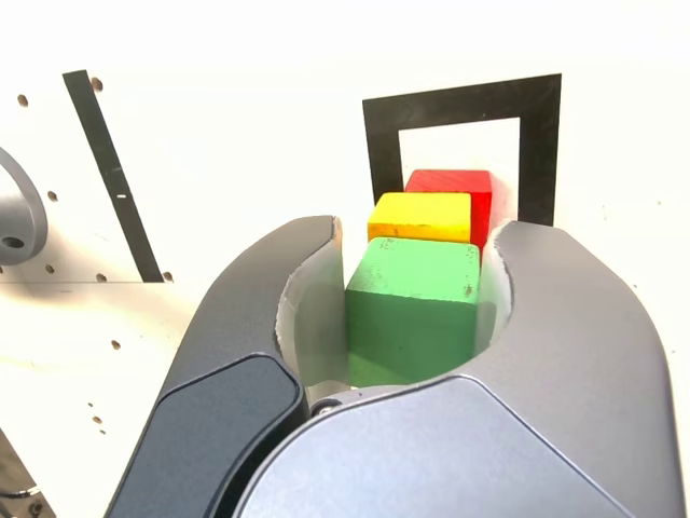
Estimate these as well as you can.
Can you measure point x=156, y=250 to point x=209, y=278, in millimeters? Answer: 45 millimeters
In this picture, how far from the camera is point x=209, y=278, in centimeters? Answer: 30.6 centimeters
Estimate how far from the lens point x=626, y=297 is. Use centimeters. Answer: 7.4 centimeters
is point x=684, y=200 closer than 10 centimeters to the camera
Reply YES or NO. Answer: NO
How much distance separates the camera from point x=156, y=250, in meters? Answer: 0.308 meters
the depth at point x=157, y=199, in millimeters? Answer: 287 millimeters
